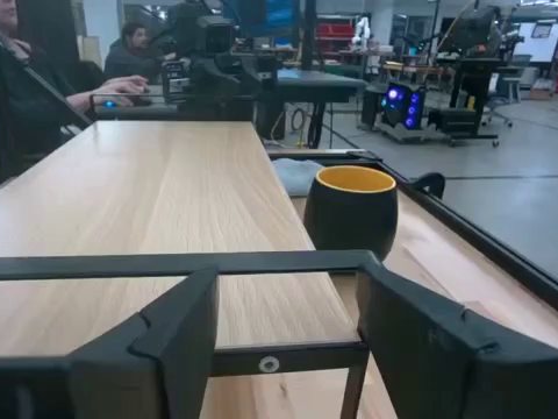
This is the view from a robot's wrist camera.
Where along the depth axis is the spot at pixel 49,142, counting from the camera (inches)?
Roughly 27.7 in
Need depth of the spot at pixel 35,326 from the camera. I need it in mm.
Roughly 131 mm
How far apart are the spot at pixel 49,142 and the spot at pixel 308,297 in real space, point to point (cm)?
Roughly 73.3 cm
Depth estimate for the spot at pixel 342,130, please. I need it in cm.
Roughly 516.2 cm
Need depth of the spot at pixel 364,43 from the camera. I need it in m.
Roughly 5.049 m
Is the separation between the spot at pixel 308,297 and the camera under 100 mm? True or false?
False
